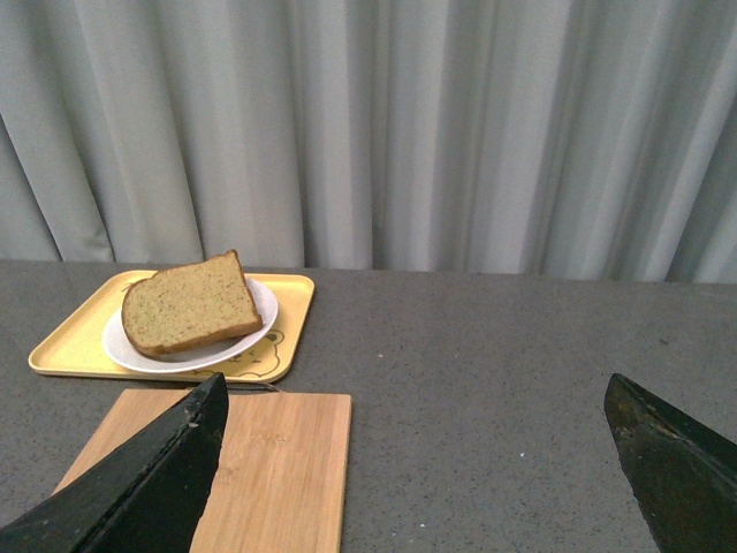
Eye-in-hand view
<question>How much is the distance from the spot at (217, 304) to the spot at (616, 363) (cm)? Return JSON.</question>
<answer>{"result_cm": 47.3}</answer>
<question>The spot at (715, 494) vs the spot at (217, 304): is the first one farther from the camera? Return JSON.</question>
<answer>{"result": false}</answer>
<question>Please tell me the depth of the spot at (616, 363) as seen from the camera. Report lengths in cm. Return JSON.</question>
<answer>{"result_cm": 53.6}</answer>
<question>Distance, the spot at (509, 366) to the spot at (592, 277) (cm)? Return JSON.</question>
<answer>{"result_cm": 29.1}</answer>
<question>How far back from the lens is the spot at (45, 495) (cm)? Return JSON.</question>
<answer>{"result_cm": 38.5}</answer>
